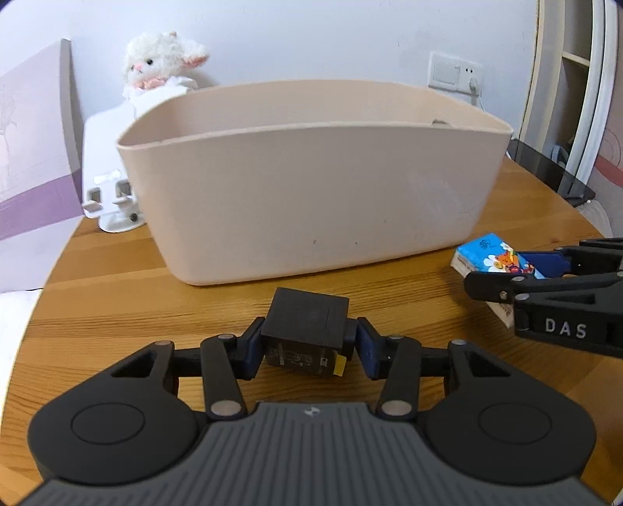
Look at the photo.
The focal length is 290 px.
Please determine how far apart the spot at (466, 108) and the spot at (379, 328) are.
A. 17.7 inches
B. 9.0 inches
B. 9.0 inches

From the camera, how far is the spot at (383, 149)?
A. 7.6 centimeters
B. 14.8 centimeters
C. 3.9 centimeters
B. 14.8 centimeters

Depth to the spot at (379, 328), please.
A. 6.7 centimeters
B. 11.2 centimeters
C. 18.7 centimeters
C. 18.7 centimeters

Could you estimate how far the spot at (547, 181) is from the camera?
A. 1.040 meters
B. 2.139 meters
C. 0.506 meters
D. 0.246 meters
C. 0.506 meters

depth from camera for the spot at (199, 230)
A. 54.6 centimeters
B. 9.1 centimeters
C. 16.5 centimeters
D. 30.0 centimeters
C. 16.5 centimeters

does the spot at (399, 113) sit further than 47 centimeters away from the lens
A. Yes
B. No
B. No

